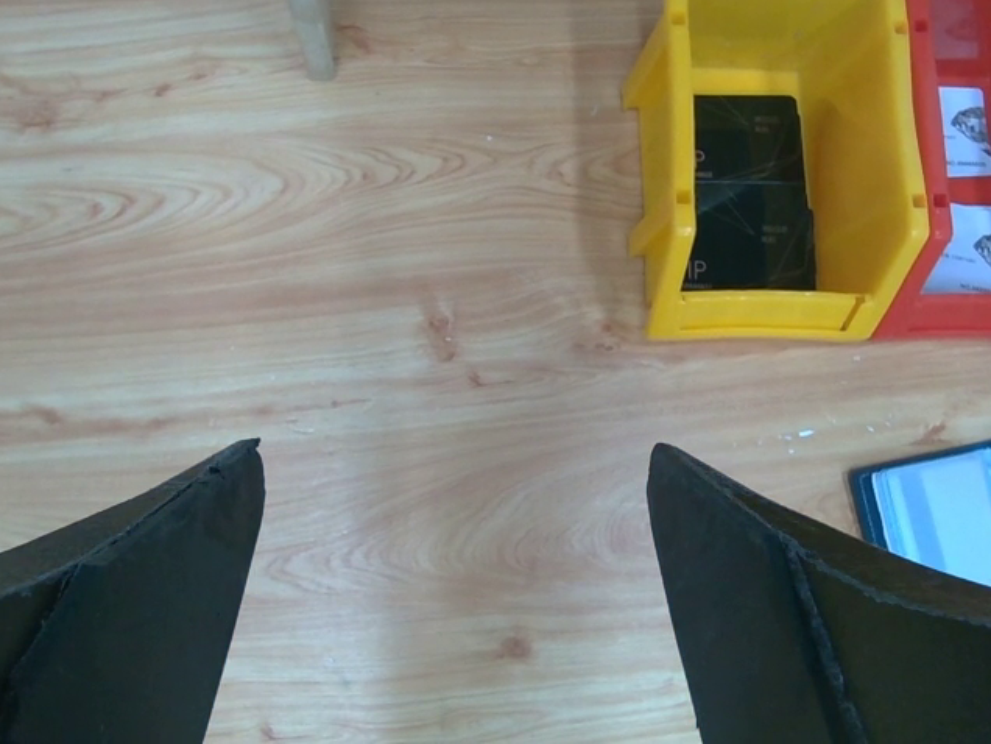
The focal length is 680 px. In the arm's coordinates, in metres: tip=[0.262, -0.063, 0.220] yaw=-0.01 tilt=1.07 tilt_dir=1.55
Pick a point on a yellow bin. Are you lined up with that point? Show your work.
Yellow bin: pixel (814, 49)
Spot straight below the gripper: (440, 479)
Error right in the picture ≈ 0.202 m
Error up in the picture ≈ 0.238 m
Picture right, in the arm's axes = (cos(yaw), sin(yaw)) = (cos(-0.01), sin(-0.01)) = (1.000, -0.010)
Picture up, in the arm's axes = (-sin(yaw), cos(yaw)) = (0.010, 1.000)
Move = error right × picture right + error up × picture up = 0.202 × (1.000, -0.010) + 0.238 × (0.010, 1.000) = (0.204, 0.236) m
New position = tip + move = (0.262, -0.063) + (0.204, 0.236) = (0.466, 0.173) m
Distance to move = √(0.204² + 0.236²) = 0.312 m
Lined up (within 0.02 m)? 0.312 ≥ 0.02, so no
